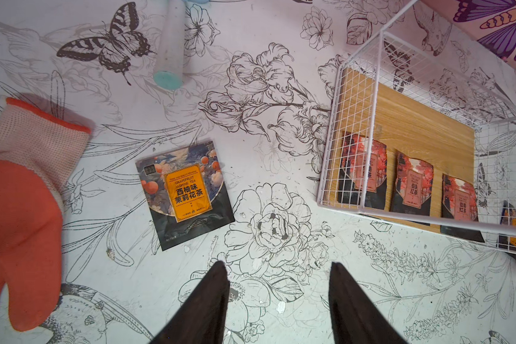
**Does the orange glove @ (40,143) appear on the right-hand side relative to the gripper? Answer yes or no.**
No

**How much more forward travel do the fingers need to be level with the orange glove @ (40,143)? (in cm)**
10.8 centimetres

